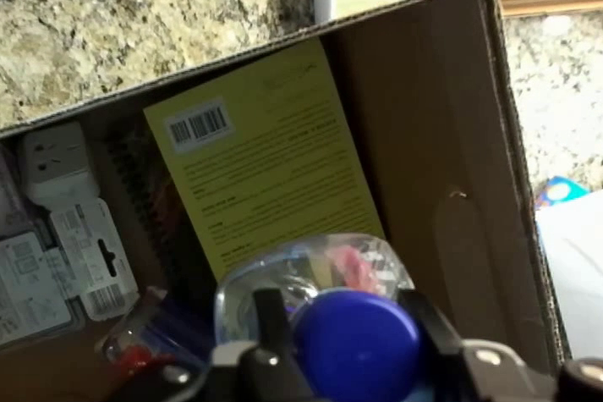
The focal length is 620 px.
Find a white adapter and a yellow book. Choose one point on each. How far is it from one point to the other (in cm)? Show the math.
White adapter: at (54, 159), depth ≈ 44.6 cm
Yellow book: at (253, 138), depth ≈ 46.9 cm
Offset in the image plane ≈ 14.5 cm
Depth offset = 46.9 - 44.6 = 2.3 cm
Straight-line distance = sqrt(offset in the image plane^2 + depth offset^2) = sqrt(14.5^2 + 2.3^2) = 14.7 cm
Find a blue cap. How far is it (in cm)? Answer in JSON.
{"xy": [354, 330], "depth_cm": 14.5}
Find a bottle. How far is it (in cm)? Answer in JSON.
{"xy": [340, 275], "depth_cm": 18.4}
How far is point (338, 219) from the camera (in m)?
0.493
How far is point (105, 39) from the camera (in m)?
0.474
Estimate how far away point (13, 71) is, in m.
0.474
